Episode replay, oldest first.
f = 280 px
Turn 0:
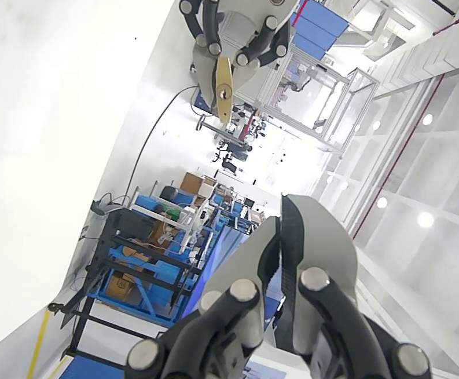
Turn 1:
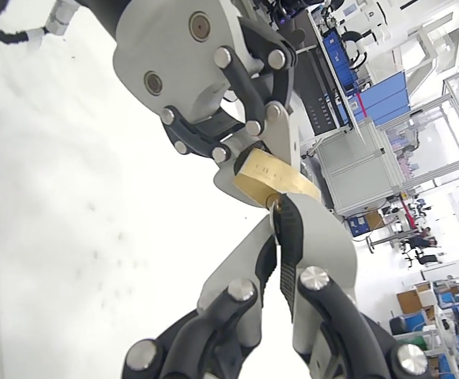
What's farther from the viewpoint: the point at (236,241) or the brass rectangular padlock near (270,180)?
point at (236,241)
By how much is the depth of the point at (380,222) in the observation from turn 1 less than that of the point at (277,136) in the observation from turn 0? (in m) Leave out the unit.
3.35
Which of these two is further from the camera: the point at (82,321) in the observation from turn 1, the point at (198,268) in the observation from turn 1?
point at (198,268) in the observation from turn 1
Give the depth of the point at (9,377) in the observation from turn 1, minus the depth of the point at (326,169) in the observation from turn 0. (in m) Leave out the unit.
-6.53
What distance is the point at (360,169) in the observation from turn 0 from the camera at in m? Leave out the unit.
6.26
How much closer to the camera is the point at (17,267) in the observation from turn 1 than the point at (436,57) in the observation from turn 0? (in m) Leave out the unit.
4.43
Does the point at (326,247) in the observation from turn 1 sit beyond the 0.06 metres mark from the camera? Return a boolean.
True
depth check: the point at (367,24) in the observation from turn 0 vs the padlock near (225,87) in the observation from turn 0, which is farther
point at (367,24) in the observation from turn 0
